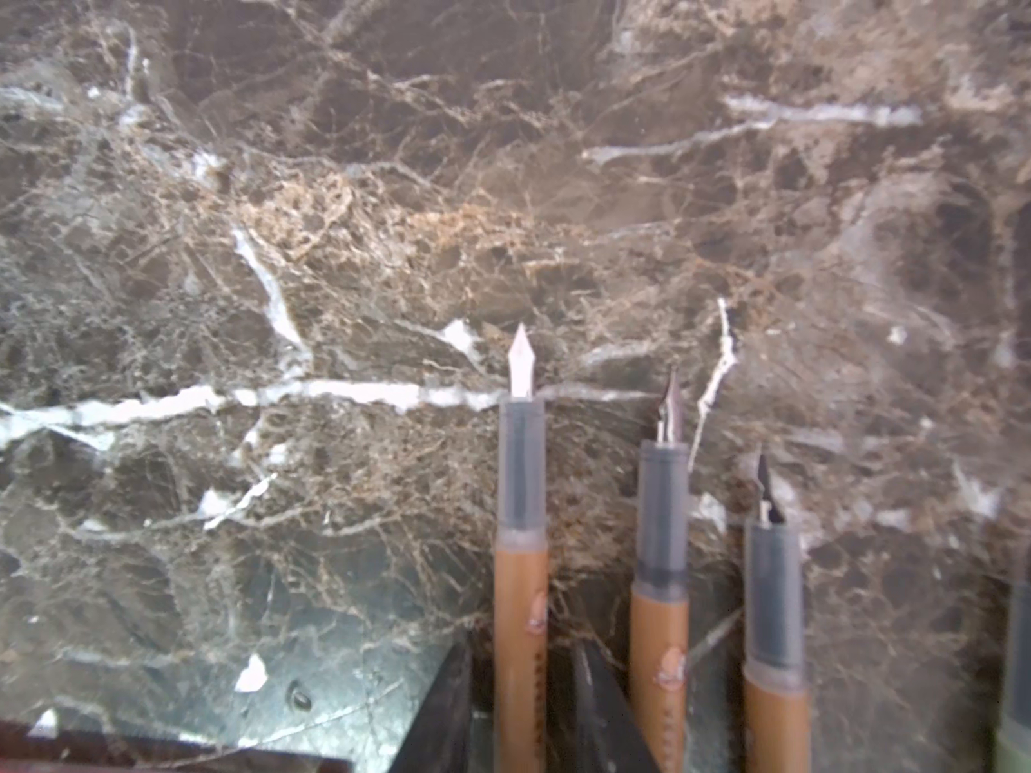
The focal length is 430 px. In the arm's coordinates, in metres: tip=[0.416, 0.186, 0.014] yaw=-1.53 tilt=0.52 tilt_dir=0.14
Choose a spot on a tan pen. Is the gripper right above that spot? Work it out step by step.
Tan pen: at (520, 590)
Where the gripper would land: (540, 638)
Gap right in the image ≈ -0.005 m
Gap up in the image ≈ 0.011 m
Image right, in the arm's axes = (cos(yaw), sin(yaw)) = (cos(-1.53), sin(-1.53)) = (0.041, -0.999)
Image up, in the arm's axes = (-sin(yaw), cos(yaw)) = (0.999, 0.041)
Move = gap right × image right + gap up × image up = -0.005 × (0.041, -0.999) + 0.011 × (0.999, 0.041) = (0.011, 0.005) m
New position = tip + move = (0.416, 0.186) + (0.011, 0.005) = (0.427, 0.191) m
Length of the move = √(0.011² + 0.005²) = 0.012 m
Lined up (within 0.02 m)? 0.012 < 0.02, so yes
